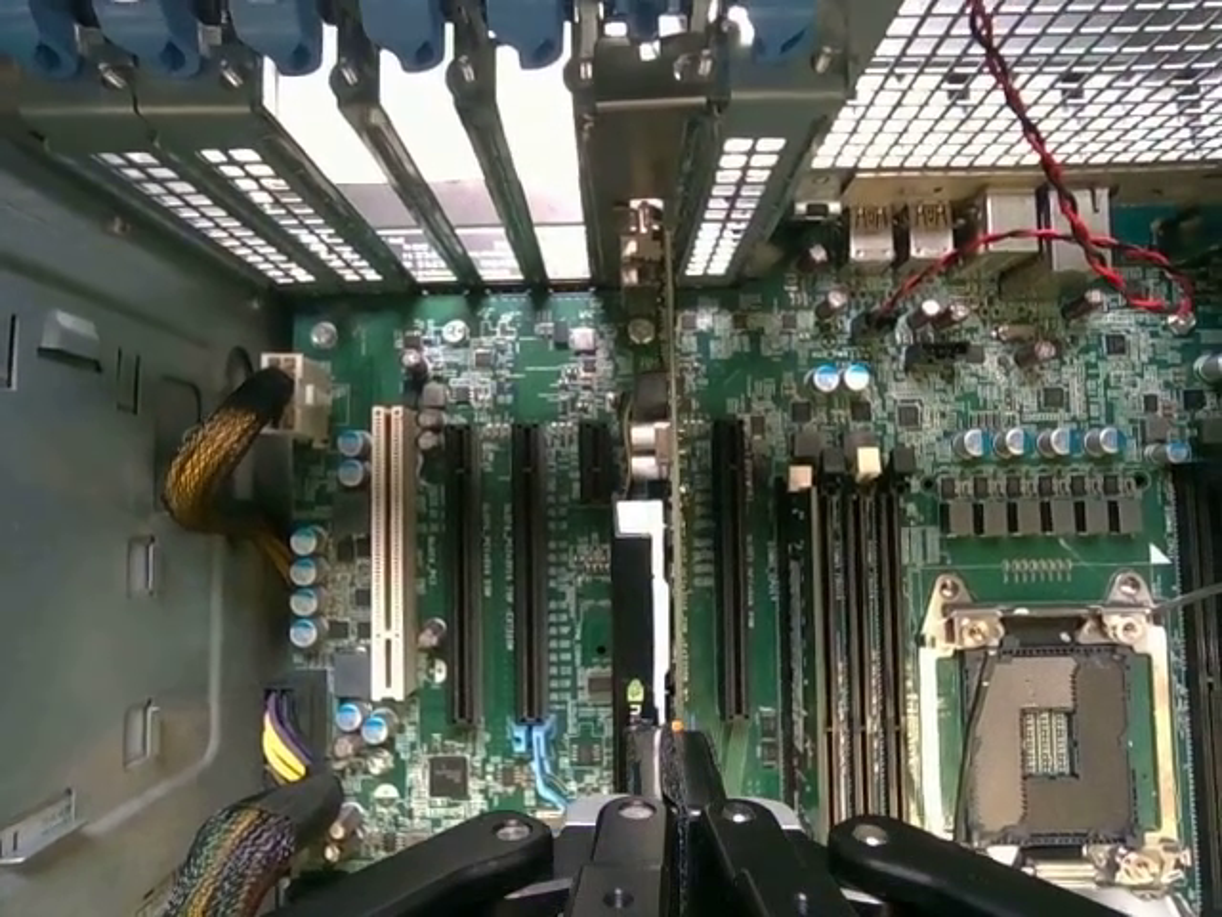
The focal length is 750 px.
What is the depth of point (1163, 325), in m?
0.235
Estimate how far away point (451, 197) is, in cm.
17.2
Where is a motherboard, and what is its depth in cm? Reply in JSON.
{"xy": [923, 530], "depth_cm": 23.1}
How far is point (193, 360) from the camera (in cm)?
19.5
